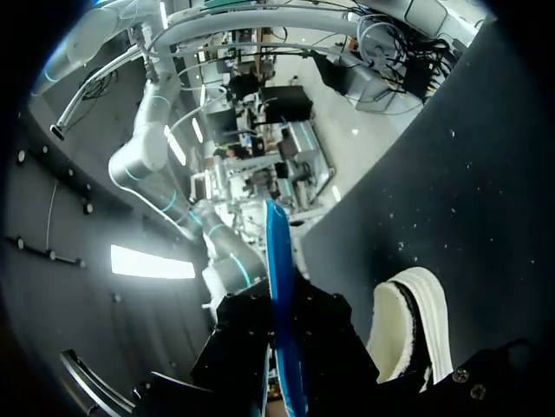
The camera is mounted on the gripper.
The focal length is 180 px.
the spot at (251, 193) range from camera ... 404.4 cm
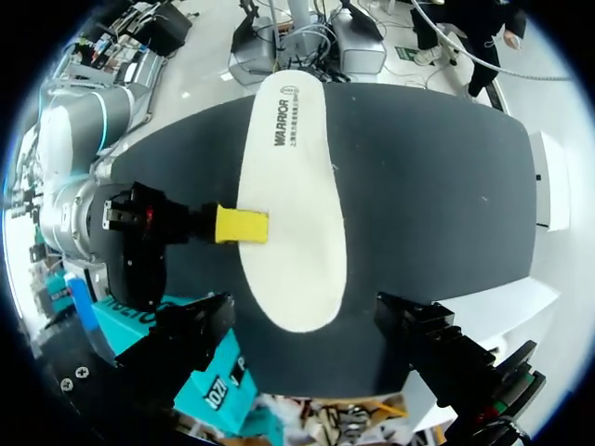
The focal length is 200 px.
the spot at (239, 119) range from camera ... 29.3 cm
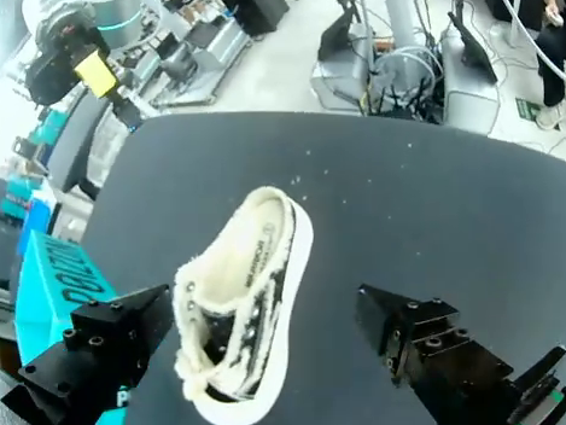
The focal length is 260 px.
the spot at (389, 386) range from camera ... 18.5 cm
